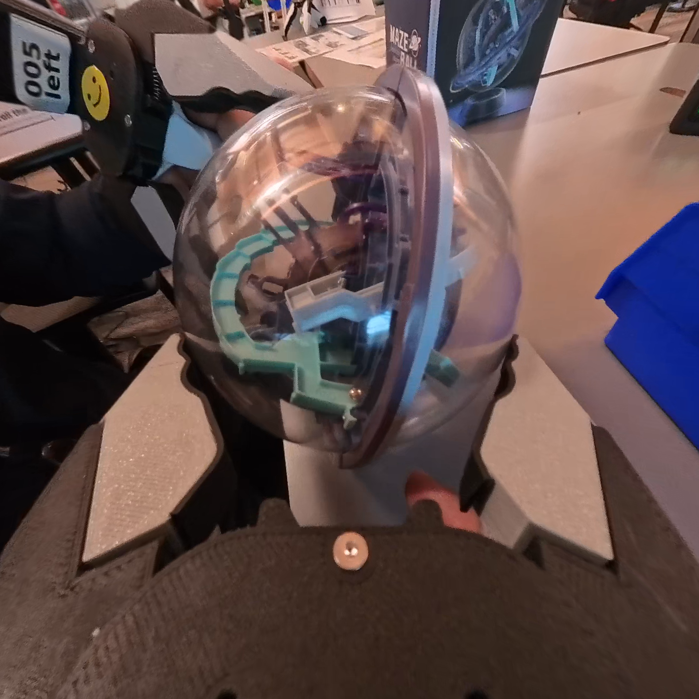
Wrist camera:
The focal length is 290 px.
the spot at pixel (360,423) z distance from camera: 8.9 centimetres
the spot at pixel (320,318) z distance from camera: 8.6 centimetres
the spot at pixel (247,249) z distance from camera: 9.3 centimetres
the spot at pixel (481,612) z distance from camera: 4.3 centimetres
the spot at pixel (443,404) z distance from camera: 9.7 centimetres
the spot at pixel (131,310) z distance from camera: 149.7 centimetres
